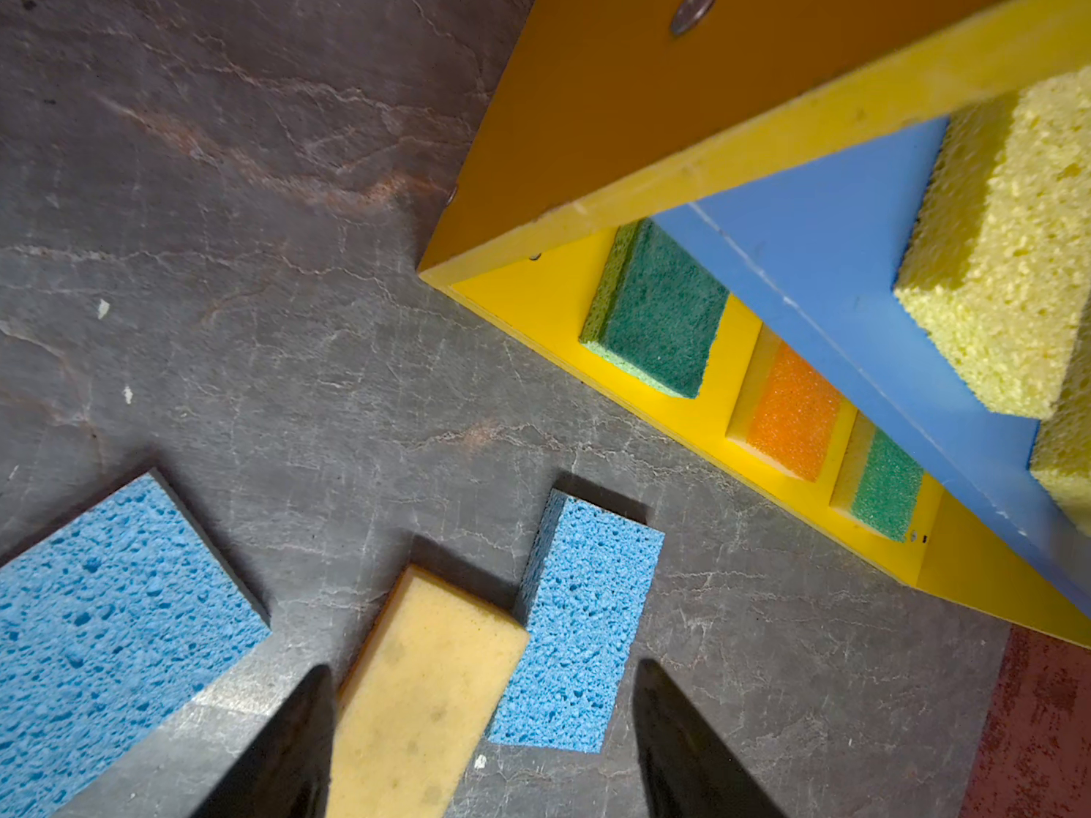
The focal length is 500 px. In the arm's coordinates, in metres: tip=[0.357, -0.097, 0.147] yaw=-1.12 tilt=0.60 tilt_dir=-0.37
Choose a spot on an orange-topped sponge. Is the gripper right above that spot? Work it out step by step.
Orange-topped sponge: at (791, 413)
Spot straight below the gripper: (338, 510)
Error right in the image ≈ 0.264 m
Error up in the image ≈ 0.033 m
Image right, in the arm's axes = (cos(yaw), sin(yaw)) = (cos(-1.12), sin(-1.12)) = (0.436, -0.900)
Image up, in the arm's axes = (-sin(yaw), cos(yaw)) = (0.900, 0.436)
Move = error right × image right + error up × image up = 0.264 × (0.436, -0.900) + 0.033 × (0.900, 0.436) = (0.145, -0.223) m
New position = tip + move = (0.357, -0.097) + (0.145, -0.223) = (0.502, -0.320) m
Distance to move = √(0.145² + (-0.223)²) = 0.266 m
Lined up (within 0.02 m)? 0.266 ≥ 0.02, so no
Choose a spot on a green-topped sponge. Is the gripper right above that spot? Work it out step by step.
Green-topped sponge: at (661, 307)
Spot straight below the gripper: (338, 510)
Error right in the image ≈ 0.155 m
Error up in the image ≈ 0.087 m
Image right, in the arm's axes = (cos(yaw), sin(yaw)) = (cos(-1.12), sin(-1.12)) = (0.436, -0.900)
Image up, in the arm's axes = (-sin(yaw), cos(yaw)) = (0.900, 0.436)
Move = error right × image right + error up × image up = 0.155 × (0.436, -0.900) + 0.087 × (0.900, 0.436) = (0.146, -0.102) m
New position = tip + move = (0.357, -0.097) + (0.146, -0.102) = (0.503, -0.199) m
Distance to move = √(0.146² + (-0.102)²) = 0.178 m
Lined up (within 0.02 m)? 0.178 ≥ 0.02, so no
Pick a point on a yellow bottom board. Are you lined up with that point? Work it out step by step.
Yellow bottom board: at (516, 298)
Spot straight below the gripper: (338, 510)
Error right in the image ≈ 0.082 m
Error up in the image ≈ 0.089 m
Image right, in the arm's axes = (cos(yaw), sin(yaw)) = (cos(-1.12), sin(-1.12)) = (0.436, -0.900)
Image up, in the arm's axes = (-sin(yaw), cos(yaw)) = (0.900, 0.436)
Move = error right × image right + error up × image up = 0.082 × (0.436, -0.900) + 0.089 × (0.900, 0.436) = (0.116, -0.035) m
New position = tip + move = (0.357, -0.097) + (0.116, -0.035) = (0.473, -0.132) m
Distance to move = √(0.116² + (-0.035)²) = 0.121 m
Lined up (within 0.02 m)? 0.121 ≥ 0.02, so no
